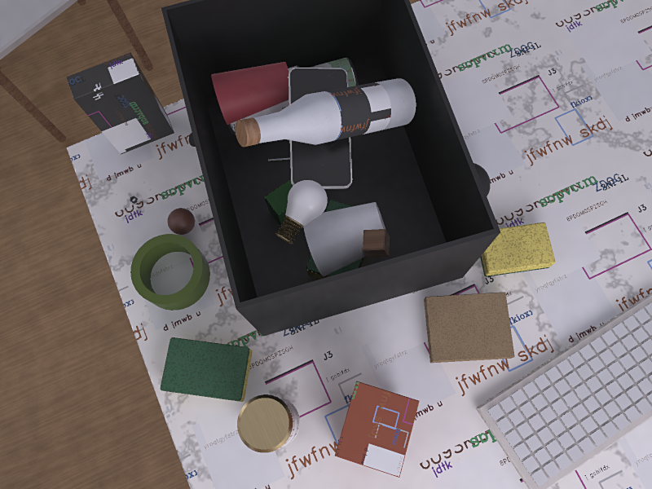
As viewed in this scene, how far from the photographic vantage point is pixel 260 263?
87.2 cm

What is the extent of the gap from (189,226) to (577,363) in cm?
57.6

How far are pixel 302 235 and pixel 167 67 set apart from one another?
54.86 inches

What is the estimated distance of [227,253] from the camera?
25.78 inches

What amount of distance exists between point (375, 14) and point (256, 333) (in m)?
0.498

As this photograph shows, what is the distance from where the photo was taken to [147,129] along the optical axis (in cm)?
90.1

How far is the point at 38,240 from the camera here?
1870 millimetres

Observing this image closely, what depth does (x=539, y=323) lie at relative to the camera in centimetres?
83.7

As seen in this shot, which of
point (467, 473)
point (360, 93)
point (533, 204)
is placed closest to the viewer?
point (360, 93)

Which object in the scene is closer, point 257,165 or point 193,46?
point 193,46

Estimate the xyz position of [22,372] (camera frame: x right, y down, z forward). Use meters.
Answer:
(-0.901, 0.379, 1.755)

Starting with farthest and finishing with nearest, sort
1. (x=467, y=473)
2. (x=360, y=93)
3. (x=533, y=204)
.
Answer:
(x=533, y=204)
(x=467, y=473)
(x=360, y=93)

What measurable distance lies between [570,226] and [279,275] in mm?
436

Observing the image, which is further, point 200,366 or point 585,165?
point 585,165

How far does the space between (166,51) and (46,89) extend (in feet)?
1.408

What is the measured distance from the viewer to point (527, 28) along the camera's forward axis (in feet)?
3.192

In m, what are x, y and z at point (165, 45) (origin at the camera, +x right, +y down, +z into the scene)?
(-0.557, -0.694, 2.058)

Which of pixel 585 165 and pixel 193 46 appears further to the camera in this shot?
pixel 585 165

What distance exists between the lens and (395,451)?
23.61 inches

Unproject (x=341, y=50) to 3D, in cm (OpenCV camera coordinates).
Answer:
(2.5, -30.6, 93.3)

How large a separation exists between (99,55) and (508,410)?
185.2cm

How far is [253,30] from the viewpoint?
0.827 m

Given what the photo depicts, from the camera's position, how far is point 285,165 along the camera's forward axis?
914mm
